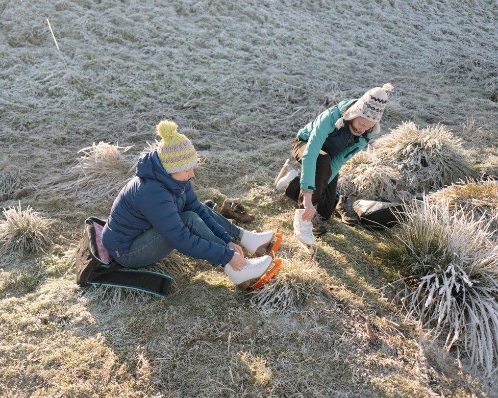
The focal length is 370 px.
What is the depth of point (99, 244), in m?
2.857
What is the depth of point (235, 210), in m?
3.891
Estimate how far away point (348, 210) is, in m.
4.189
